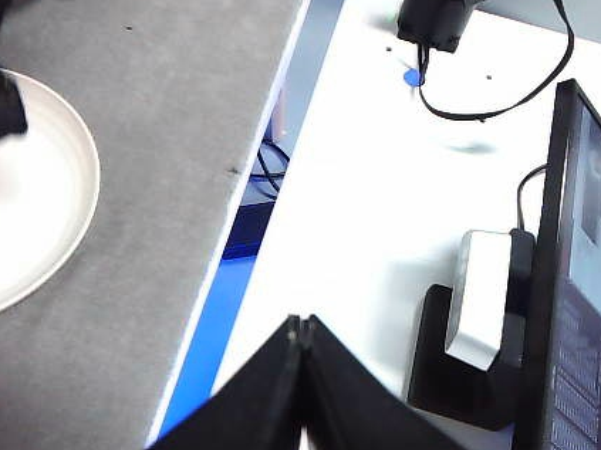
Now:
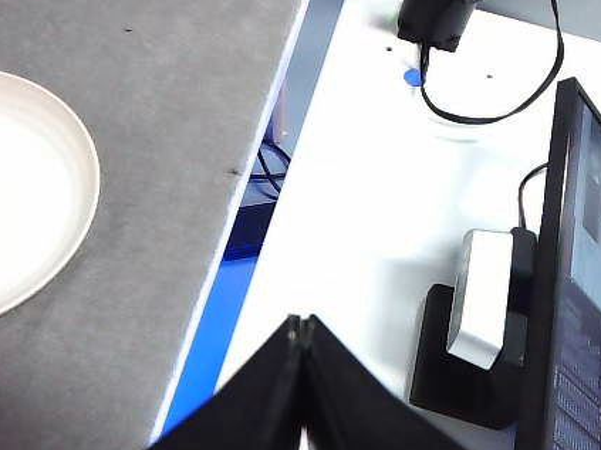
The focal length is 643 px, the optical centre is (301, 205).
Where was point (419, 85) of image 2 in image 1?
[418, 86]
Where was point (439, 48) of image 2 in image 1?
[439, 49]
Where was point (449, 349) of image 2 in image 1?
[447, 350]
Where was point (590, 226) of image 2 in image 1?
[588, 228]
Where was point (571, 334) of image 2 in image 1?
[569, 335]
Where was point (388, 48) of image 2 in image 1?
[388, 48]
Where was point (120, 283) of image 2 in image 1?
[119, 281]
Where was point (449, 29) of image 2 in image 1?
[449, 29]
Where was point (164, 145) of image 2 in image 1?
[164, 143]
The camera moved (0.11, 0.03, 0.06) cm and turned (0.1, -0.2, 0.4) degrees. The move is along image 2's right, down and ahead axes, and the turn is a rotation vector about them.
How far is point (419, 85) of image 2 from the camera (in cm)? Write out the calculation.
Same point in image 1: (418, 86)
Lens distortion: small
With the camera's turn undone = (418, 86) rotated by (-0.1, 0.2, -0.4) degrees = (419, 86)
Shift in y = 86 - 85 = 1 px, too small to triangulate
Depth ~ 56.3 cm
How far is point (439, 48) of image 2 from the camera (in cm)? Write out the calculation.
Same point in image 1: (439, 49)
Lens distortion: small
With the camera's turn undone = (439, 49) rotated by (-0.1, 0.2, -0.4) degrees = (440, 49)
Shift in x = 440 - 439 = 1 px, too small to triangulate
Depth ~ 57.9 cm
